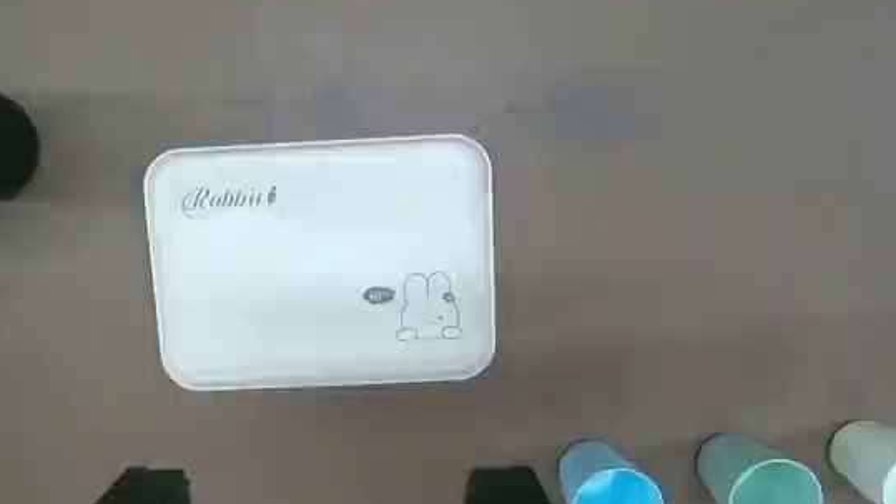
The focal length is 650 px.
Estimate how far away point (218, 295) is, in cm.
59.2
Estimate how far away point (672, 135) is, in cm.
56.3
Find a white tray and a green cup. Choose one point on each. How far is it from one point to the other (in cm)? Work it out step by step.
White tray: pixel (321, 261), depth ≈ 58.7 cm
Green cup: pixel (763, 491), depth ≈ 56.0 cm
Gap in the image plane ≈ 43.9 cm
Depth gap = 58.7 − 56.0 = 2.7 cm
Straight-line distance = √(gap in the image plane² + depth gap²) = √(43.9² + 2.7²) = 44.0 cm
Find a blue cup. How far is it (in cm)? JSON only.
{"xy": [614, 503], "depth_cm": 54.7}
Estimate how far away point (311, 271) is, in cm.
58.8
